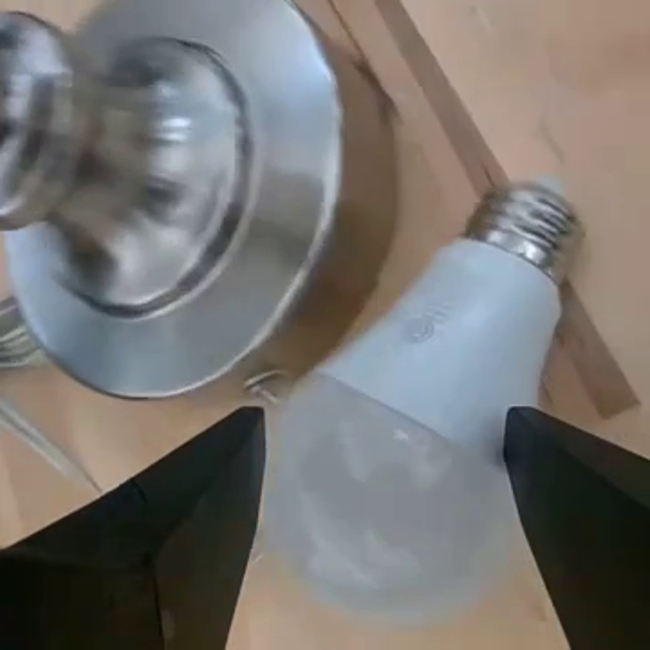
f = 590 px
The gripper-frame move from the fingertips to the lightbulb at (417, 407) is 0.005 metres right, 0.002 metres up and 0.007 metres forward.
